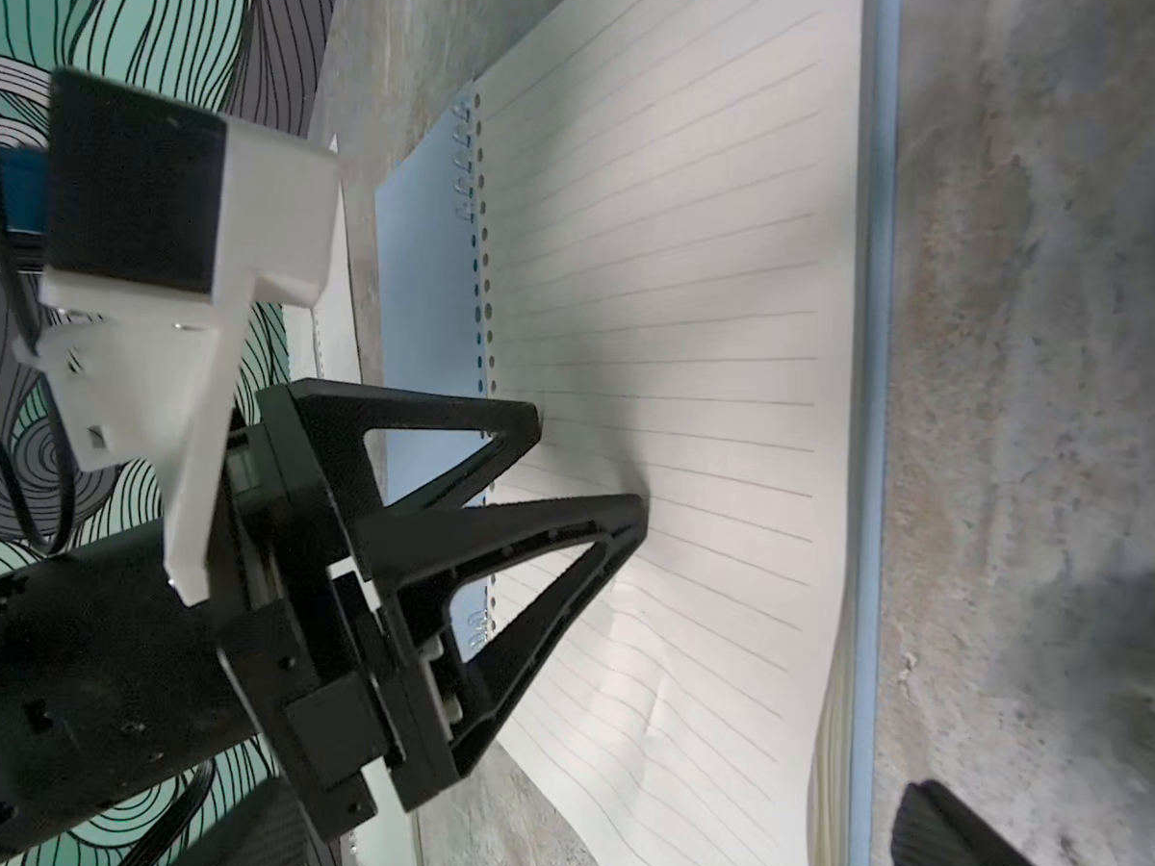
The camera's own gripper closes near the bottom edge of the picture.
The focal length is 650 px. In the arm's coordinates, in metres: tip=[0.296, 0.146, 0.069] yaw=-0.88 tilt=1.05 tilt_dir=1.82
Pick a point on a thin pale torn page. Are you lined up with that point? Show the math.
Thin pale torn page: pixel (671, 112)
Going straight down, the gripper lands at: (866, 706)
Offset right in the picture ≈ -0.058 m
Offset up in the picture ≈ 0.126 m
Picture right, in the arm's axes = (cos(yaw), sin(yaw)) = (cos(-0.88), sin(-0.88)) = (0.637, -0.771)
Picture up, in the arm's axes = (-sin(yaw), cos(yaw)) = (0.771, 0.637)
Move = offset right × picture right + offset up × picture up = -0.058 × (0.637, -0.771) + 0.126 × (0.771, 0.637) = (0.060, 0.125) m
New position = tip + move = (0.296, 0.146) + (0.060, 0.125) = (0.356, 0.271) m
Length of the move = √(0.060² + 0.125²) = 0.139 m
Lined up (within 0.02 m)? 0.139 ≥ 0.02, so no
